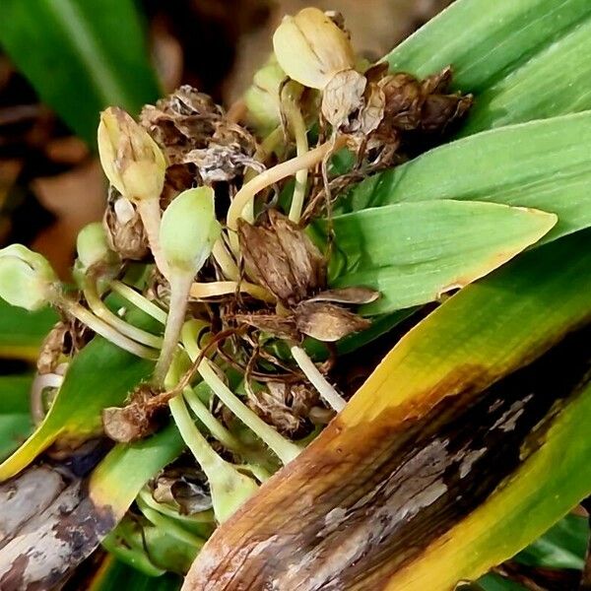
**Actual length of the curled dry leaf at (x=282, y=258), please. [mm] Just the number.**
11

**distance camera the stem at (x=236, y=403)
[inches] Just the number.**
5.9

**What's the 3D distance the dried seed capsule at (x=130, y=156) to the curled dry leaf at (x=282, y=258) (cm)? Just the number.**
2.0

